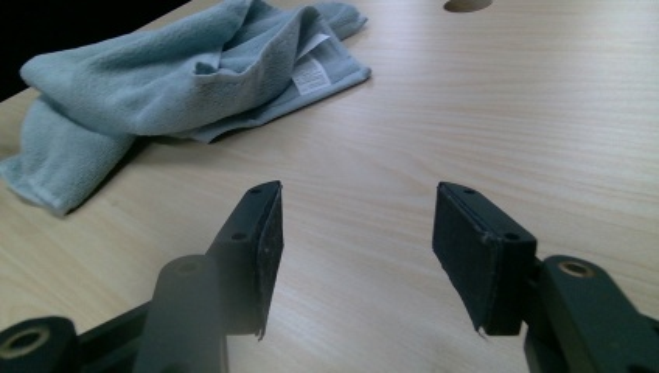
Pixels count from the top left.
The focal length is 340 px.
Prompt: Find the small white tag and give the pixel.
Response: (311, 75)

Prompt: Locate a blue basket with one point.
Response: Not found.

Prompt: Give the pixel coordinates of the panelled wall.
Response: No panelled wall in this image.

